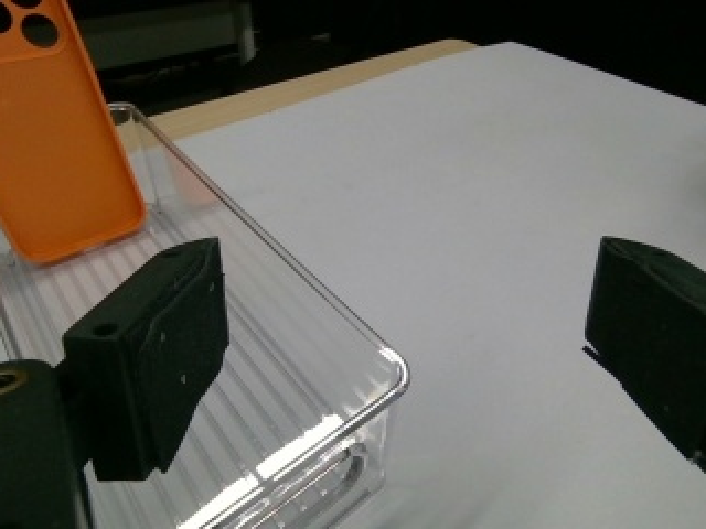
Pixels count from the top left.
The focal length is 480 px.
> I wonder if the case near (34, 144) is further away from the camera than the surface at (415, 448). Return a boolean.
true
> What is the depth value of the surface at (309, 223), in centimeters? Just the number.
33.3
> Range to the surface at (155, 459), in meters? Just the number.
0.073
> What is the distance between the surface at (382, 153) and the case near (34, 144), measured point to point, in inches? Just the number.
9.6
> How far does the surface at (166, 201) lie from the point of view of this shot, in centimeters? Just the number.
34.1
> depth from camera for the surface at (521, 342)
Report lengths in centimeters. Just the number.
25.9
